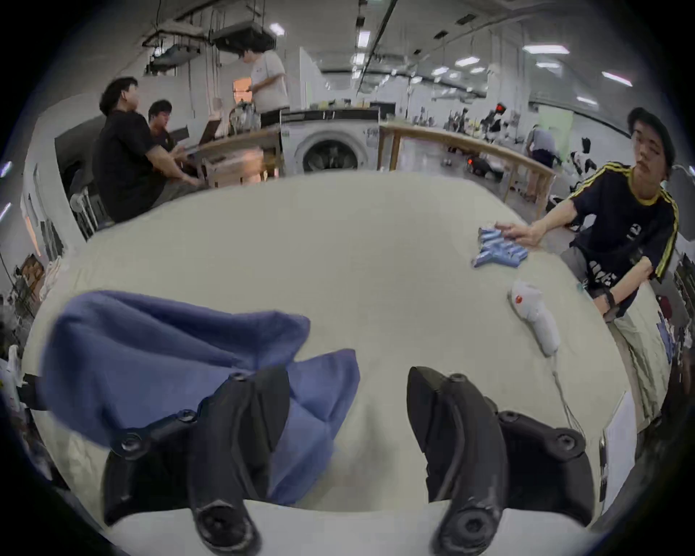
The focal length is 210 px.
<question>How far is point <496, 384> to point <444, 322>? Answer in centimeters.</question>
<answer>10.6cm</answer>
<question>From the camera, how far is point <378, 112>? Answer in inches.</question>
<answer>37.1in</answer>
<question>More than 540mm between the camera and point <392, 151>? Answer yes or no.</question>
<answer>yes</answer>
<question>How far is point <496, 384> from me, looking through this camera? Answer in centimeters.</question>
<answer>17.6cm</answer>
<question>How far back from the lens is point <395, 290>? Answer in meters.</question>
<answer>0.287m</answer>
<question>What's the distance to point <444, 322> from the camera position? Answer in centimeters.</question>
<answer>24.5cm</answer>
